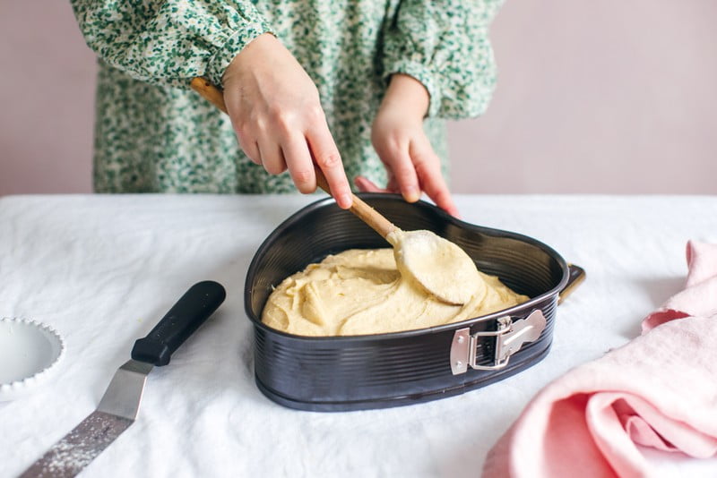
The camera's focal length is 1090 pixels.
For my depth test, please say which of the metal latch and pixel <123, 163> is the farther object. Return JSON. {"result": "pixel <123, 163>"}
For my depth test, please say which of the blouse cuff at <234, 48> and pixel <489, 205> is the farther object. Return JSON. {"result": "pixel <489, 205>"}
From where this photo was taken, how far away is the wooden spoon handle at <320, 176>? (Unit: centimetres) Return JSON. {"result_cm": 86.5}
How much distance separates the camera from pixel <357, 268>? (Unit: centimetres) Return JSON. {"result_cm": 89.1}
